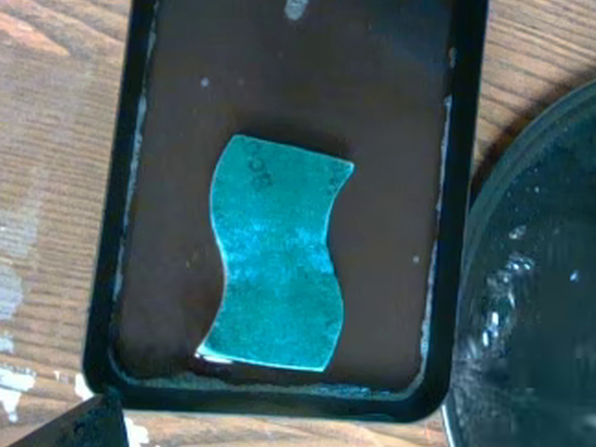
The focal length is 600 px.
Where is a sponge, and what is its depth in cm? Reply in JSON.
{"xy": [275, 255], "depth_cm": 32.8}
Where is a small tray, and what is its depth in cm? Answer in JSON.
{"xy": [327, 52], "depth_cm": 34.9}
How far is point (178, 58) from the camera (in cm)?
32.9
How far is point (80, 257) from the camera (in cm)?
32.0
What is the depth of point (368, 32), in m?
0.35
